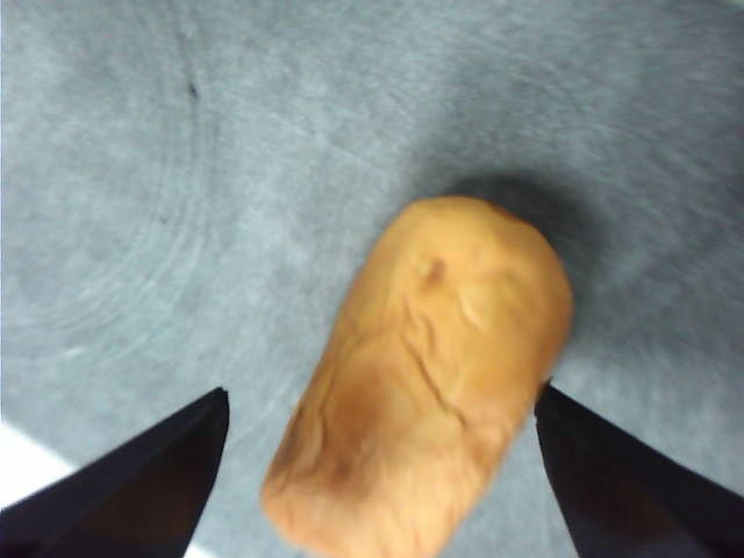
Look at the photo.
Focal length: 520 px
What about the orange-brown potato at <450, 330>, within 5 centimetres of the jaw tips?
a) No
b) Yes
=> b)
